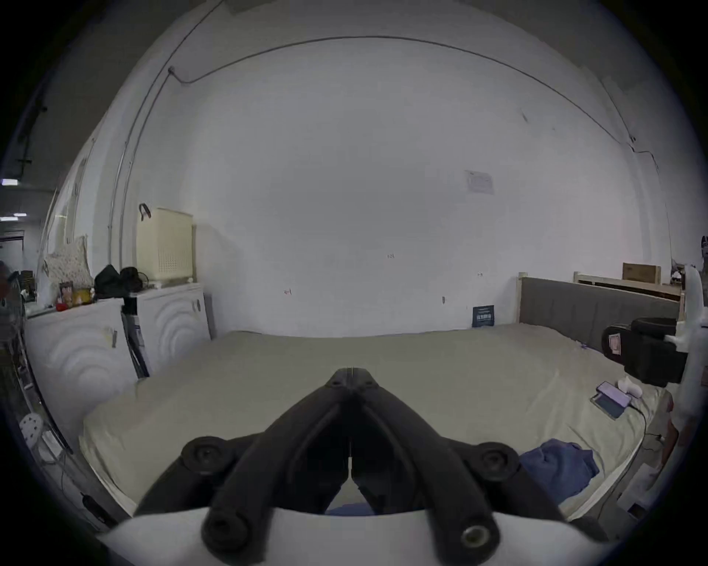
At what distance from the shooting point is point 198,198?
1.231m

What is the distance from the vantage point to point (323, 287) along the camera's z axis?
49.62 inches

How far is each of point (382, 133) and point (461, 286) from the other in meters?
1.151

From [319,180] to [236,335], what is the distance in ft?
3.698

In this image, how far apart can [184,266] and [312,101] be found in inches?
59.14

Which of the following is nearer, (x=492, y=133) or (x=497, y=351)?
(x=497, y=351)

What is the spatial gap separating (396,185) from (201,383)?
4.702ft

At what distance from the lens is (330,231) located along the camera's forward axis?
123.3 cm

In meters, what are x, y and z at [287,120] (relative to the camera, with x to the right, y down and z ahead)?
(-0.488, -1.188, 1.165)

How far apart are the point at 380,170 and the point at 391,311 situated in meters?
0.894

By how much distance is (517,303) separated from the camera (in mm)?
1187

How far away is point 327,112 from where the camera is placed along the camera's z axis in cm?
115.6

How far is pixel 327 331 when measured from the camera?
127.9 centimetres

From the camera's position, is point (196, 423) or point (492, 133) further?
point (492, 133)

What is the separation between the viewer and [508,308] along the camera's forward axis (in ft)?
4.027

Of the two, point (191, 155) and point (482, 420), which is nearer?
point (482, 420)

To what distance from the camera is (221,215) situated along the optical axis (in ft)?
4.070

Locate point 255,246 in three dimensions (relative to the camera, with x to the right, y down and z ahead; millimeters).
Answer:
(-645, -243, 1254)

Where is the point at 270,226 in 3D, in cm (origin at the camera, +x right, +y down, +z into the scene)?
(-53.7, -36.9, 123.9)

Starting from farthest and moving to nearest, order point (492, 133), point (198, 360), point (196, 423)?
point (492, 133) > point (198, 360) > point (196, 423)

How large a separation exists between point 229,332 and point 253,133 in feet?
4.797

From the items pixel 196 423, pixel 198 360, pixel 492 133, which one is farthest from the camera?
pixel 492 133

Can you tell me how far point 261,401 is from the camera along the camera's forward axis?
1.817 feet
